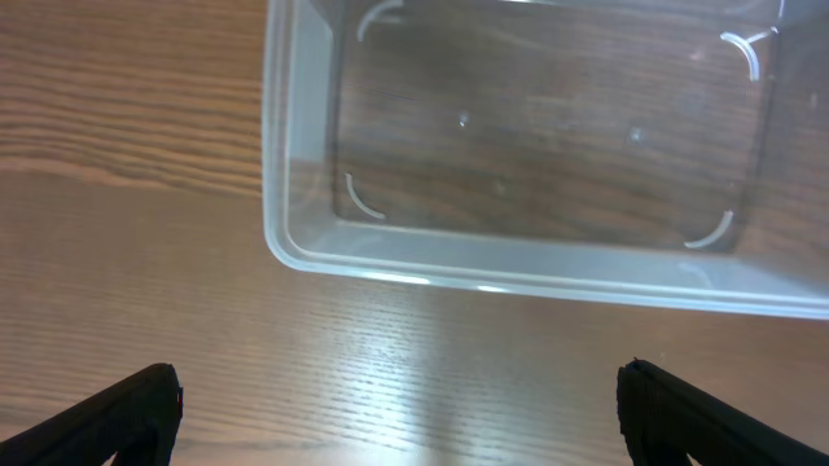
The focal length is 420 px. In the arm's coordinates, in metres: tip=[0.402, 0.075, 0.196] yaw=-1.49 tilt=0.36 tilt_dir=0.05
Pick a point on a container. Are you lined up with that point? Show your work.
Container: at (557, 149)
Spot straight below the gripper: (413, 280)
Offset right in the image ≈ 0.099 m
Offset up in the image ≈ 0.074 m
Image right, in the arm's axes = (cos(yaw), sin(yaw)) = (cos(-1.49), sin(-1.49)) = (0.081, -0.997)
Image up, in the arm's axes = (-sin(yaw), cos(yaw)) = (0.997, 0.081)
Move = offset right × image right + offset up × image up = 0.099 × (0.081, -0.997) + 0.074 × (0.997, 0.081) = (0.082, -0.093) m
Target = tip + move = (0.402, 0.075) + (0.082, -0.093) = (0.484, -0.018) m
Length of the move = √(0.082² + (-0.093)²) = 0.124 m
Lined up (within 0.02 m)? 0.124 ≥ 0.02, so no
